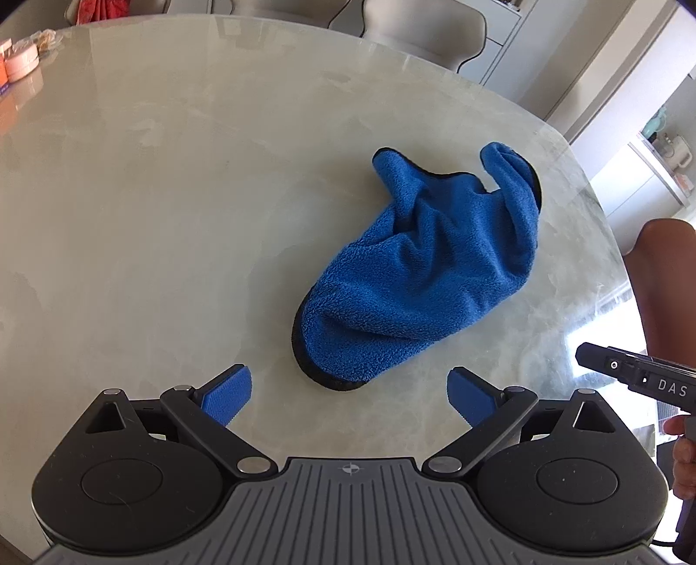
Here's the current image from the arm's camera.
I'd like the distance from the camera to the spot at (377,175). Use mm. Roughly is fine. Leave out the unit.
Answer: 323
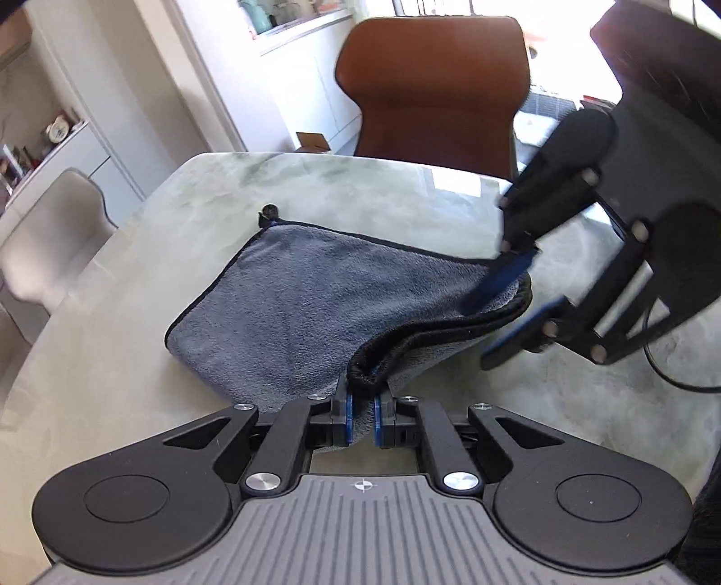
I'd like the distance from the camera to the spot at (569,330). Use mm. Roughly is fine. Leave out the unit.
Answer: 126
